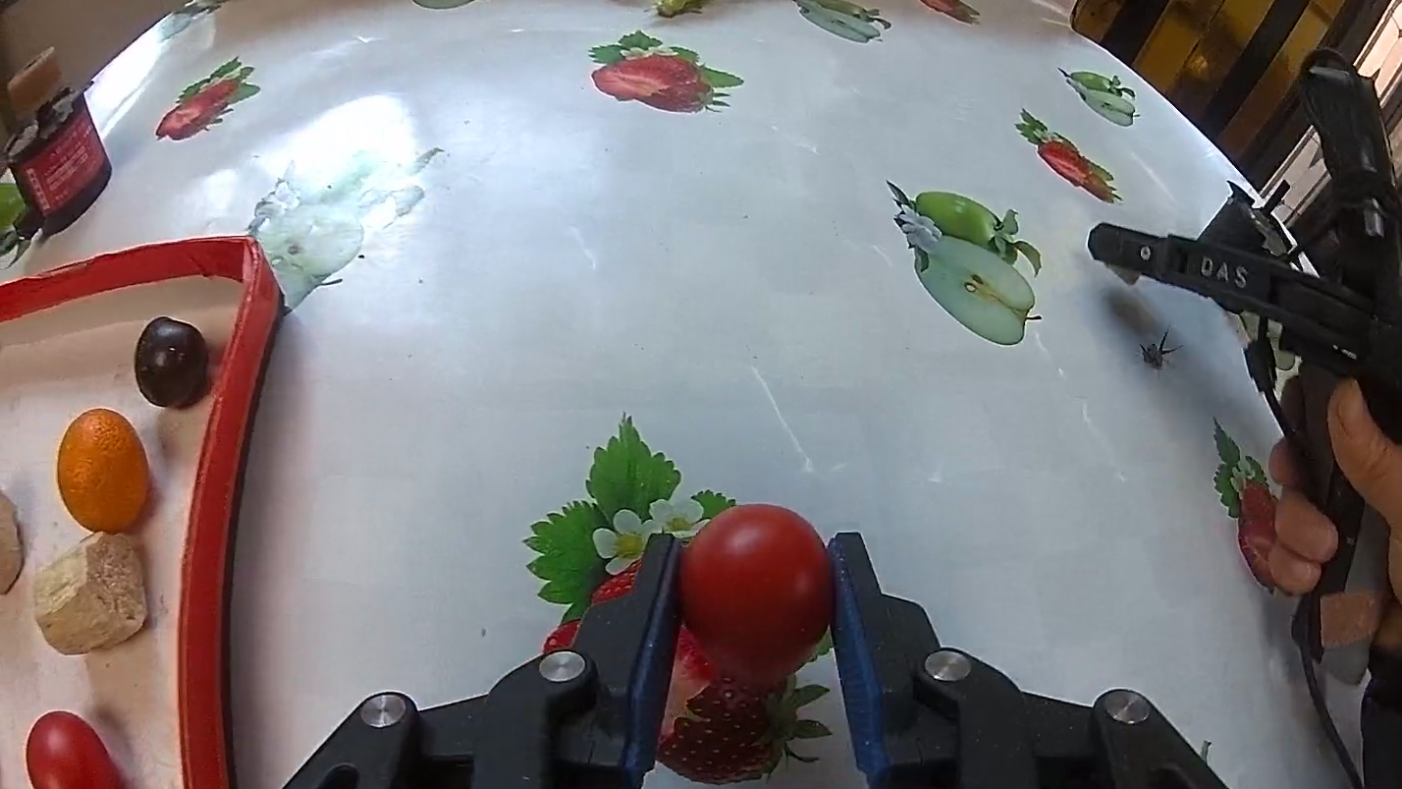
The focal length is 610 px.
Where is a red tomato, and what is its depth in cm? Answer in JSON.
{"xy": [758, 568], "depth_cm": 10.4}
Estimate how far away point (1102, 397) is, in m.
0.22
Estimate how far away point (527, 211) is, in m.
0.20
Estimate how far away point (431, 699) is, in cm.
11.3
